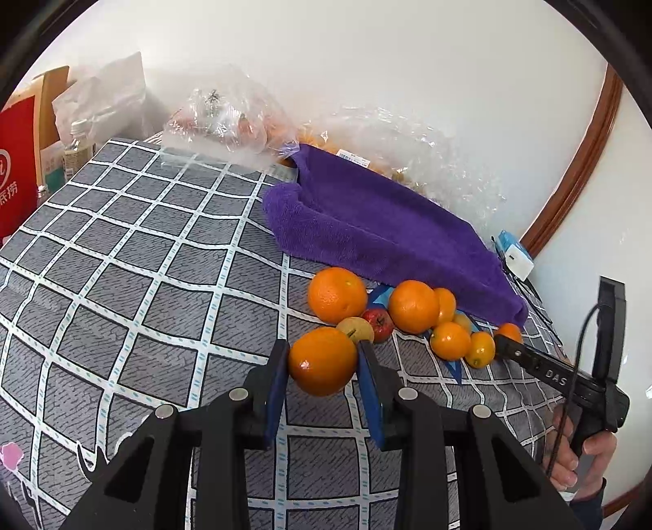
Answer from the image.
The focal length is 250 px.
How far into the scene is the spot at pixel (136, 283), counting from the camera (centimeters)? 12.3 centimeters
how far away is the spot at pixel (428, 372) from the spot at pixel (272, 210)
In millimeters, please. 171 millimeters
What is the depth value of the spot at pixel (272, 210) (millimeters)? 186 millimeters
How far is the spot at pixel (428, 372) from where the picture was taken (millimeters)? 167 millimeters
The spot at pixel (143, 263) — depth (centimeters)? 13.4 centimeters
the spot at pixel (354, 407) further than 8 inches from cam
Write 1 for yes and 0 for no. 0
